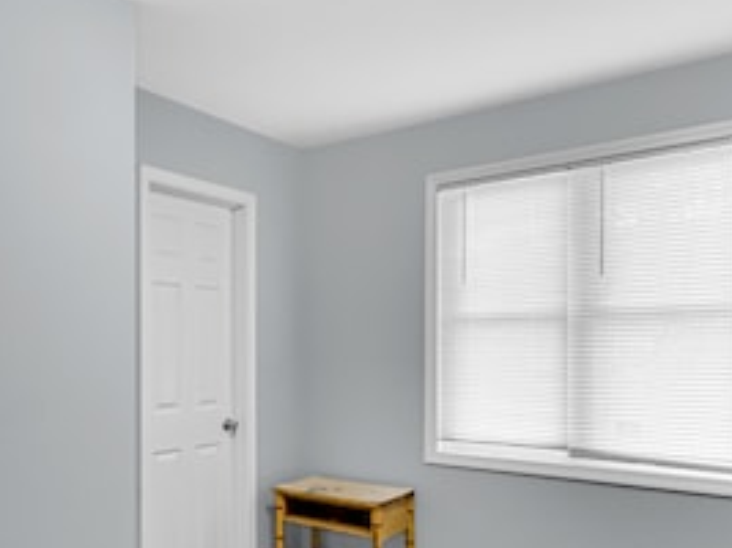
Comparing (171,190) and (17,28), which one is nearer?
(17,28)

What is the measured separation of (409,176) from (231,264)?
998 mm

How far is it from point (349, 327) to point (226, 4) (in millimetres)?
1992

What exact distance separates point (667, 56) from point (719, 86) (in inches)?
9.0

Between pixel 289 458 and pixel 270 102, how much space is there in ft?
6.12

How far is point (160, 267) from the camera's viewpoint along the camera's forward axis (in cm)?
333

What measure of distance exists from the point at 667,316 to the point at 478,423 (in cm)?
93

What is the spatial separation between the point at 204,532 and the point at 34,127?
2.27 meters

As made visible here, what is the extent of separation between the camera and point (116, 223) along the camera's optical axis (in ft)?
7.51

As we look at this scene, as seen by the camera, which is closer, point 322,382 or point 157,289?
point 157,289

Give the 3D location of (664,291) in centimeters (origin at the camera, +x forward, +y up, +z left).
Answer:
(348, -10, -115)

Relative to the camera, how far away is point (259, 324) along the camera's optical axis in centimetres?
388

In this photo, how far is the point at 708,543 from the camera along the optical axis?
327cm

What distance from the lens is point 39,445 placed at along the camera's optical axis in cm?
196

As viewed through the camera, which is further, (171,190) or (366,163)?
(366,163)

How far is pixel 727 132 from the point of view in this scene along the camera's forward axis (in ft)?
11.1

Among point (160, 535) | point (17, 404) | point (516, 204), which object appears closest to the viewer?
point (17, 404)

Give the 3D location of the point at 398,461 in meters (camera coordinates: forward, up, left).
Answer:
(3.93, -0.97, -0.14)

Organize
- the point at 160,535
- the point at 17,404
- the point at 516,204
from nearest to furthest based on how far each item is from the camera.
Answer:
the point at 17,404 → the point at 160,535 → the point at 516,204

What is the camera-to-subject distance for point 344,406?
4101mm

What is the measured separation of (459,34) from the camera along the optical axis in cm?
300

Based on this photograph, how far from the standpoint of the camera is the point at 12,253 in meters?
1.92

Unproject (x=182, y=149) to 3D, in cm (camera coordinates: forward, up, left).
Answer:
(343, 57, 86)
